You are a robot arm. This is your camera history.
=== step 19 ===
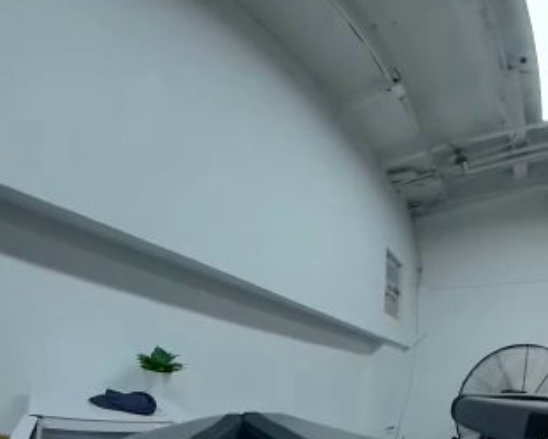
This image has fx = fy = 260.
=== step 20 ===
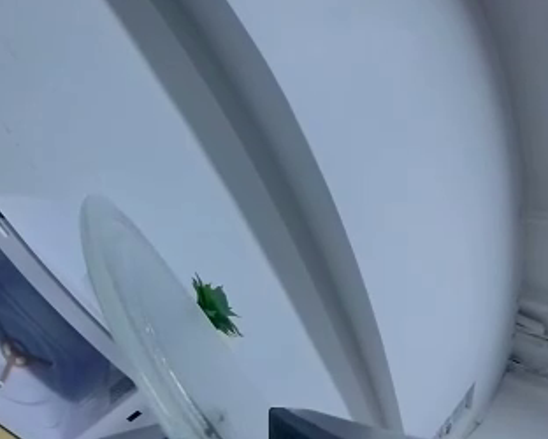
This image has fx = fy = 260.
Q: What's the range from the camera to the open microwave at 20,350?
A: 298 mm
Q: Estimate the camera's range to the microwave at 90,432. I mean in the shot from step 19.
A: 377 mm
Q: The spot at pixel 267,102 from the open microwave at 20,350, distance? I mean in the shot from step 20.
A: 714 mm
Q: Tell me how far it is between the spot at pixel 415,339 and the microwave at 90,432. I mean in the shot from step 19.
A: 2898 mm
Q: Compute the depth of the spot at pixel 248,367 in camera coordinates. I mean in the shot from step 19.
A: 1090 mm
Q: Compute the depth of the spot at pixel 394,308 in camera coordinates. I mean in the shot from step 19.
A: 2133 mm
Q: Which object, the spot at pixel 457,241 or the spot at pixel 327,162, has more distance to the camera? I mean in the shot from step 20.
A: the spot at pixel 457,241
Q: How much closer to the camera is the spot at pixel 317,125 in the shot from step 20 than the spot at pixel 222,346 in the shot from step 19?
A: 424 mm
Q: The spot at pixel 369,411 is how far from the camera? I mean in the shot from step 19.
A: 1806 mm
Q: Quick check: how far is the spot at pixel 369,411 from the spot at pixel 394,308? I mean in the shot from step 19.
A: 917 mm
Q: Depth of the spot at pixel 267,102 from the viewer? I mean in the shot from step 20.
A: 614 mm
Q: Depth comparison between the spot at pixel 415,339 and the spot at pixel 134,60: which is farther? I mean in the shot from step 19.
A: the spot at pixel 415,339
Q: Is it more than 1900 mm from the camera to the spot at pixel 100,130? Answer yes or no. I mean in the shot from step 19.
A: no
